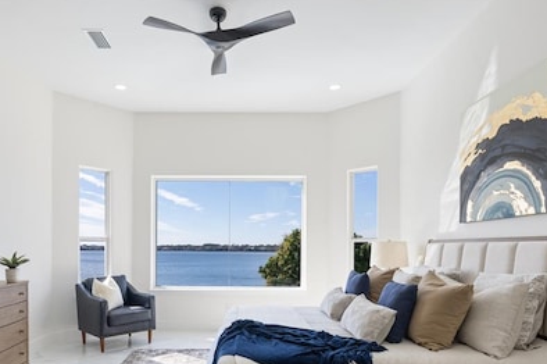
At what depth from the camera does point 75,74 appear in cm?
460

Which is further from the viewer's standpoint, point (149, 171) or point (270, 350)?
point (149, 171)

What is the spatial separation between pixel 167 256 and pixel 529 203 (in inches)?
176

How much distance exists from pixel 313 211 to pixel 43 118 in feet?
11.8

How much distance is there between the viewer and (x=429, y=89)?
4.64 meters

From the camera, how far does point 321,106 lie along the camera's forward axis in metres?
5.92

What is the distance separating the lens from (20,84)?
4.40 m

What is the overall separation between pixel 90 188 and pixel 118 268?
1.13m

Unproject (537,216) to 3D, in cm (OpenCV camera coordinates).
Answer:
(167, 23, 300)

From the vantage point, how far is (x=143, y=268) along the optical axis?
5771 millimetres

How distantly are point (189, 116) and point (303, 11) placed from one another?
2.90 m

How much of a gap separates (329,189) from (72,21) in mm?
3785

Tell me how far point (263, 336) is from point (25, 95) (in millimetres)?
3711

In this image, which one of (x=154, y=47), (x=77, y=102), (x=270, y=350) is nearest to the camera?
(x=270, y=350)

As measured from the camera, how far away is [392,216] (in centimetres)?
536

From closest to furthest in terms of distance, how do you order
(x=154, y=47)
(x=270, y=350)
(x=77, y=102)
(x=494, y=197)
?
(x=270, y=350) < (x=494, y=197) < (x=154, y=47) < (x=77, y=102)

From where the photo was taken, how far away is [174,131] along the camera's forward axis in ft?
19.8

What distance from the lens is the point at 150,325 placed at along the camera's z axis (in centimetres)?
488

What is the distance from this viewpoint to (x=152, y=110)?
592 cm

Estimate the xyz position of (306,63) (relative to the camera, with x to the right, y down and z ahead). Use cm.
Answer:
(30, -116, 452)

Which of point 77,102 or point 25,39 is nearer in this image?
point 25,39

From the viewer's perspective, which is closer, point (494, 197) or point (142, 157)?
point (494, 197)

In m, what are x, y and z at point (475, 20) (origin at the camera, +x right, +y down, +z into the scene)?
(1.57, -1.27, 3.82)
